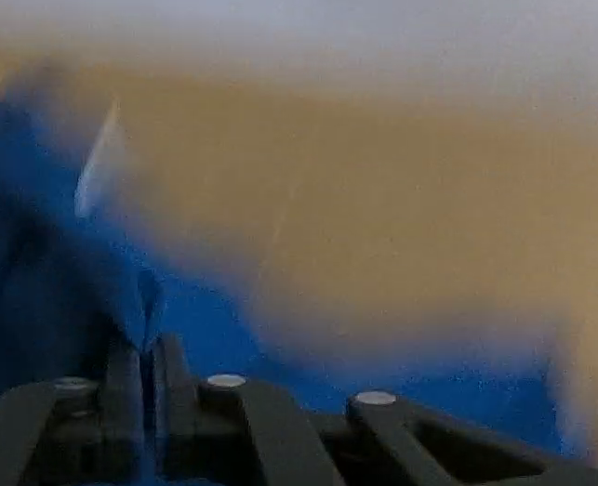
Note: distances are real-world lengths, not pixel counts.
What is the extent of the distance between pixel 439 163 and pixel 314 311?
0.684 feet

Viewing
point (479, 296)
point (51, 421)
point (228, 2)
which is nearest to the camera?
point (51, 421)

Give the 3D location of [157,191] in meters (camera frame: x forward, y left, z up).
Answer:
(0.477, 0.099, 0.036)

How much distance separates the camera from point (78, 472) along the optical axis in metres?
0.094

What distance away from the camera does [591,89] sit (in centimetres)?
52.3

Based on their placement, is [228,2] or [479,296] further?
[228,2]

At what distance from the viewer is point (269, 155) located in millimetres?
528

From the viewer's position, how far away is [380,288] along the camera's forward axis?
0.414 m

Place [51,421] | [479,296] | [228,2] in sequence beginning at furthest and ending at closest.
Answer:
[228,2] > [479,296] > [51,421]

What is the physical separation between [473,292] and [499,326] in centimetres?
3.1

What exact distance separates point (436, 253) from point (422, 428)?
36.0 cm

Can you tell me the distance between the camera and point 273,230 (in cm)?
45.1

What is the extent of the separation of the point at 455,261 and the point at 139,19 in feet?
1.170

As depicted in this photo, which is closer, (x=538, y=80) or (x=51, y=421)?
(x=51, y=421)

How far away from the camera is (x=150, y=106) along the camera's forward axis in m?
0.584

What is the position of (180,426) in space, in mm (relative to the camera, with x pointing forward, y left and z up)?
(101, 17, -28)

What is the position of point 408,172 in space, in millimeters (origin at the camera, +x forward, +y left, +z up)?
(527, -85, 54)

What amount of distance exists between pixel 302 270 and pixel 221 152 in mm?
149

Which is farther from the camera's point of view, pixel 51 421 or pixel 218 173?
pixel 218 173

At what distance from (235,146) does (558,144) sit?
274mm

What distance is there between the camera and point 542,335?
1.287ft

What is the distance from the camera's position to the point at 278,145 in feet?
1.782

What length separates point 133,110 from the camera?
22.73 inches
